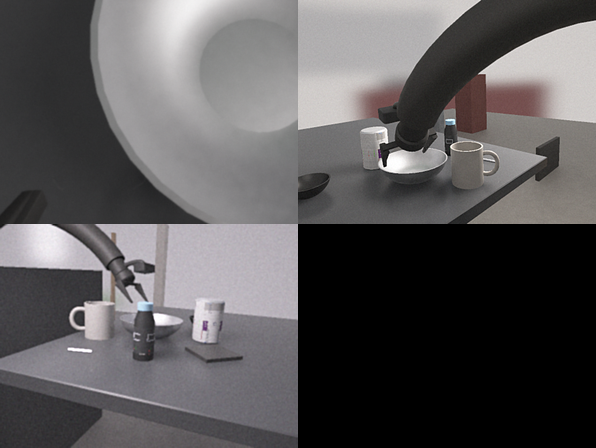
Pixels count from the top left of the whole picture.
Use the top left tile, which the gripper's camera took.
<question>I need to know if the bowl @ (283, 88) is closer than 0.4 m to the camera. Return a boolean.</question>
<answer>True</answer>
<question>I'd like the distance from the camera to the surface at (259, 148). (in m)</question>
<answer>0.157 m</answer>
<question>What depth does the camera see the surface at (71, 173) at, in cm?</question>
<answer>16.3 cm</answer>
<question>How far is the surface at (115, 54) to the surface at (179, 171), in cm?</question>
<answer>6.1 cm</answer>
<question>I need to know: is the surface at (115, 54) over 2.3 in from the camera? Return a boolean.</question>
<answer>True</answer>
